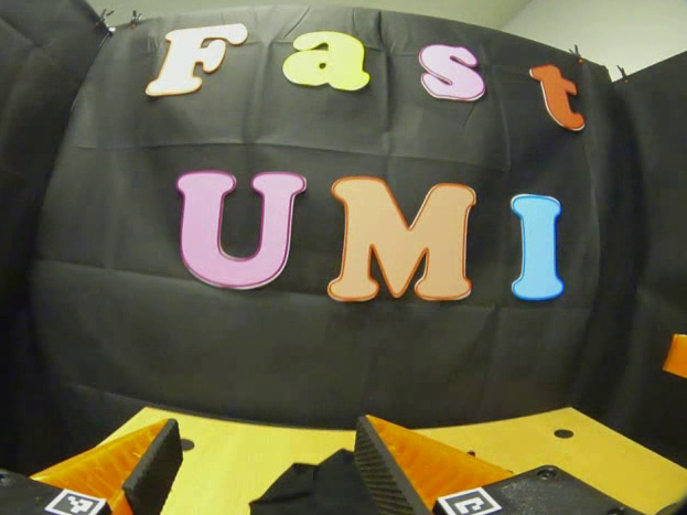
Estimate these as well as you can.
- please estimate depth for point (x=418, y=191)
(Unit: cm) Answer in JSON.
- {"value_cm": 78.7}
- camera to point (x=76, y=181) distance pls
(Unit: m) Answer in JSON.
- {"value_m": 0.737}
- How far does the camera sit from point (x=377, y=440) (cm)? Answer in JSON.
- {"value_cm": 11.7}
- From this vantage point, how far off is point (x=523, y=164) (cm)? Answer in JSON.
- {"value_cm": 81.1}
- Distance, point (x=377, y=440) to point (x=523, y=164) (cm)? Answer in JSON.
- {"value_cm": 90.7}
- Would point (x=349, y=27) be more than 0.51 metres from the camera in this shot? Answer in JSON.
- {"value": true}
